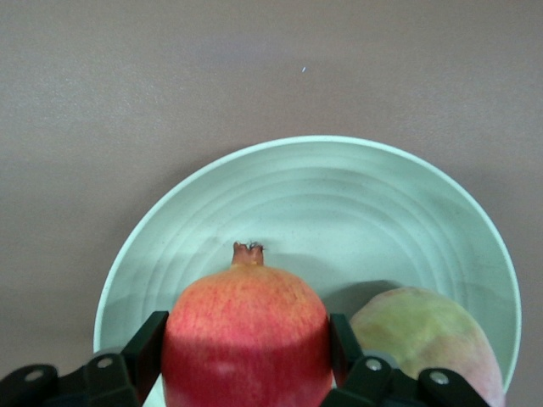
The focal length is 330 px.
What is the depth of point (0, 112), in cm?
16.9
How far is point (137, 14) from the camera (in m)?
0.166
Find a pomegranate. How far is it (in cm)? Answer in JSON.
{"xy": [246, 342], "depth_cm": 12.6}
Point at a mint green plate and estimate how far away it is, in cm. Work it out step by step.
Location: (345, 212)
Edges: (130, 235), (513, 270)
Span in the image = sqrt((513 - 130)^2 + (270 - 235)^2) = 385 px
Real span: about 19.7 cm
Distance = focal length * real span / span in the image = 330 * 19.7 / 385 = 16.9 cm
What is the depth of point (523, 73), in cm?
18.5
